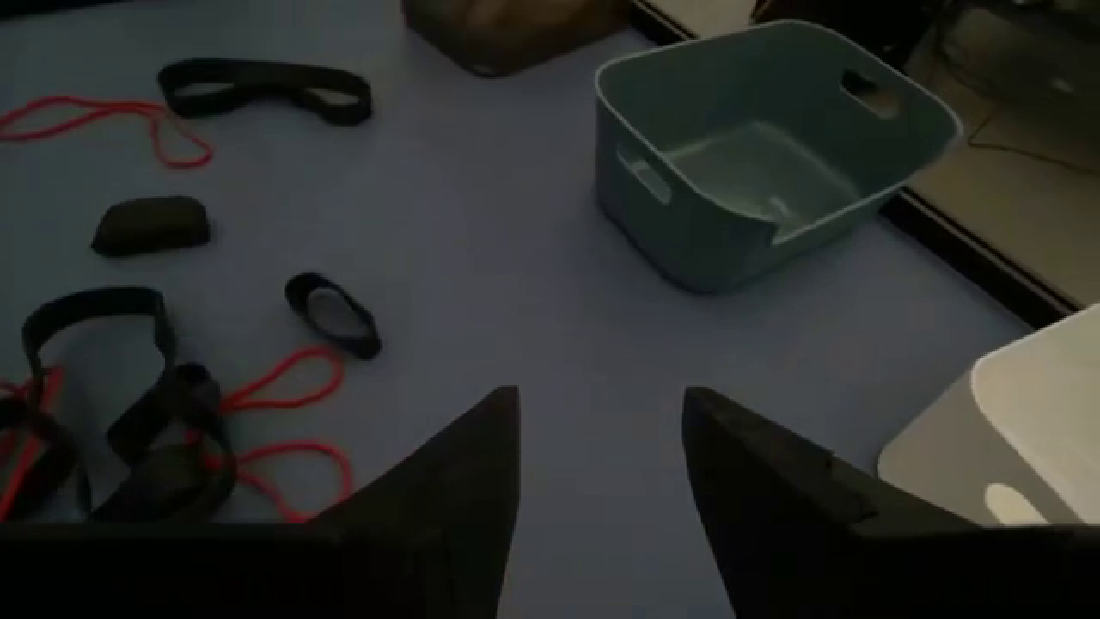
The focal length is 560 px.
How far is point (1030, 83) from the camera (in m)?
2.335
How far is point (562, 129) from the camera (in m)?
0.417
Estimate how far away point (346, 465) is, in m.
0.250
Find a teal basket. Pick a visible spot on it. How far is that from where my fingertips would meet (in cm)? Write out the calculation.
Where the fingertips would meet: at (611, 408), depth ≈ 10.9 cm
Teal basket: at (769, 131), depth ≈ 43.1 cm
Forward = object depth - fingertip depth = 43.1 - 10.9 = 32.2 cm
Right of the fingertips ≈ 15.4 cm
Down from the fingertips ≈ -15.9 cm
Distance = √(forward² + right² + down²) = √(32.2² + 15.4² + (-15.9)²) = 39.1 cm
